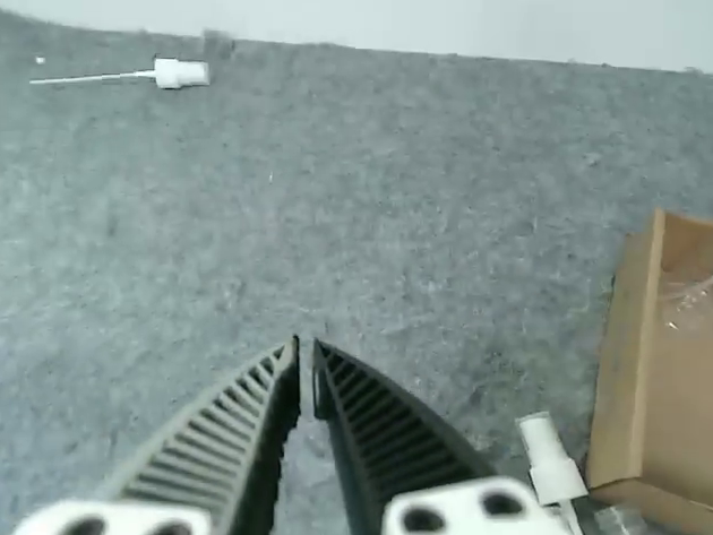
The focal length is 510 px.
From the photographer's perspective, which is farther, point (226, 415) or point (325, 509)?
point (325, 509)

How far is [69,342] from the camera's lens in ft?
0.937

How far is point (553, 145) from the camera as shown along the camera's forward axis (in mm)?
341

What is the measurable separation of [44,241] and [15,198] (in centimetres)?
4.6

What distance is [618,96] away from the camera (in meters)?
0.364

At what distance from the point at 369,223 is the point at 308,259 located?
4.4cm

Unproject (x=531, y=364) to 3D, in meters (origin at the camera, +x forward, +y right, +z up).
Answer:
(0.273, 0.093, -0.052)

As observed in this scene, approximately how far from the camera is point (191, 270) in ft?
0.992

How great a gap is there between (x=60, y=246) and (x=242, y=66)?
0.599 feet

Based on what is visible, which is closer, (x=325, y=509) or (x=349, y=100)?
(x=325, y=509)

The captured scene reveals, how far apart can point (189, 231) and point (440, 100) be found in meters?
0.196

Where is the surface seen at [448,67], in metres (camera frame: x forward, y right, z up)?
(0.380, 0.068, 0.148)

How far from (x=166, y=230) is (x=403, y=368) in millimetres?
167

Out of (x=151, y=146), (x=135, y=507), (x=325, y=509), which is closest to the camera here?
(x=135, y=507)

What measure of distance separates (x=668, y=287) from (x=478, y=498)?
26.7 centimetres

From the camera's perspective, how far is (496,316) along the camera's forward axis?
0.286m

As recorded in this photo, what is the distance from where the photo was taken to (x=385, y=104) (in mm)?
362

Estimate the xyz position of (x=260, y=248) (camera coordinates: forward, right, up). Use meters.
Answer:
(0.308, -0.058, 0.012)

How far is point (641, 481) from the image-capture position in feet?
0.652

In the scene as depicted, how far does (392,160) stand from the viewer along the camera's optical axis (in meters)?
0.337

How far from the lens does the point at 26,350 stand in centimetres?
28.5

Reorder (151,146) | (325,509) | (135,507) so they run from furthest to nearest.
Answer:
1. (151,146)
2. (325,509)
3. (135,507)

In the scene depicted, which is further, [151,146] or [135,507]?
[151,146]
